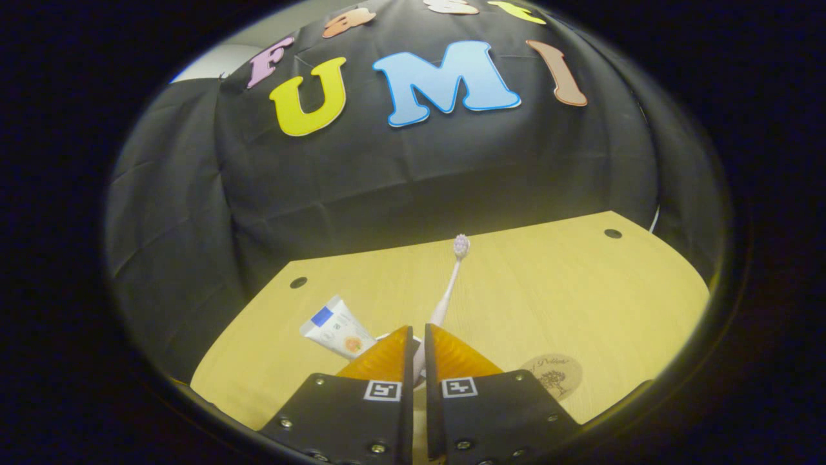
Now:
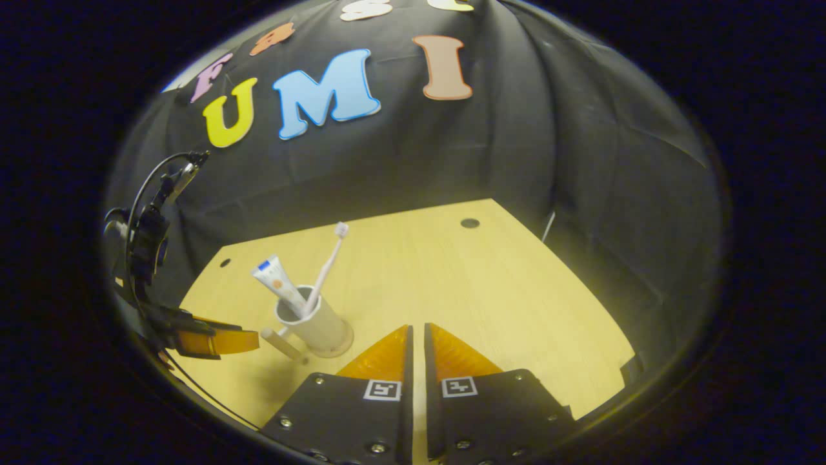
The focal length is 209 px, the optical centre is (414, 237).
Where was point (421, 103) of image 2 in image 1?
[553, 104]
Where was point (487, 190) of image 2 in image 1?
[609, 202]
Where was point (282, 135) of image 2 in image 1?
[393, 122]
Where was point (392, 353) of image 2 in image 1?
on the gripper
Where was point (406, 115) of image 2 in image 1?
[545, 114]
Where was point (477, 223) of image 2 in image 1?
[619, 233]
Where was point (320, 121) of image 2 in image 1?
[448, 108]
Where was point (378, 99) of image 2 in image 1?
[516, 93]
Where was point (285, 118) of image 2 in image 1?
[396, 102]
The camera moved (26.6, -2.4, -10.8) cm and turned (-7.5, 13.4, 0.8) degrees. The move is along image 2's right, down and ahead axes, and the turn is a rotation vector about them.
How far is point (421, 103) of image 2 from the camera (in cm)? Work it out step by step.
Match in image 1: (553, 104)
Lens distortion: too large to triangulate
Estimated depth ~ 48.7 cm
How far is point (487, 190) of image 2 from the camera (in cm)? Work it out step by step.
Match in image 1: (609, 202)
Lens distortion: too large to triangulate
Estimated depth ~ 65.9 cm
